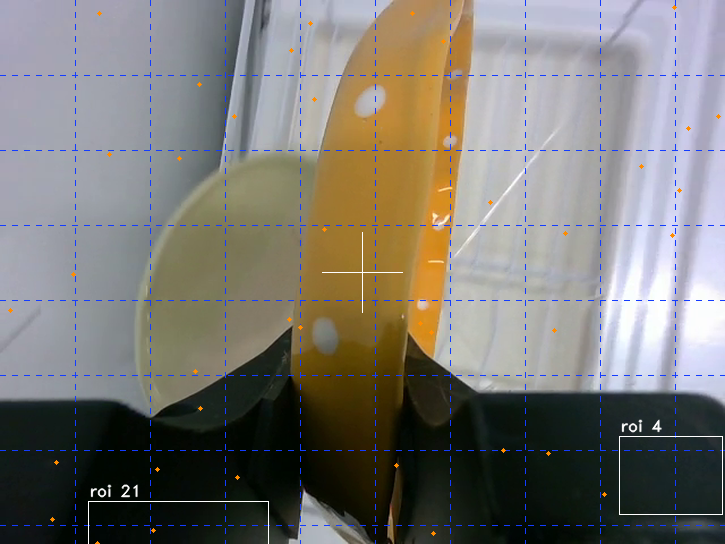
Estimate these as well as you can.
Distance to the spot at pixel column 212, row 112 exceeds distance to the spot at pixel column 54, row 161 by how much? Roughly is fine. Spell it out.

Eighteen centimetres.

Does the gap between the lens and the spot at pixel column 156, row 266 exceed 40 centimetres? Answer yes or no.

No.

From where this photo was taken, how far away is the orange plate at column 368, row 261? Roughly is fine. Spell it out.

Nine centimetres.

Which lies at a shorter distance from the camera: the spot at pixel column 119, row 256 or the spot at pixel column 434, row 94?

The spot at pixel column 434, row 94.

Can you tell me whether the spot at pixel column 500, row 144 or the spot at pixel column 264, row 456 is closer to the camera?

The spot at pixel column 264, row 456.

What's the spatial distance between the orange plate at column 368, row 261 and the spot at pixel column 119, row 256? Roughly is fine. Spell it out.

Forty centimetres.

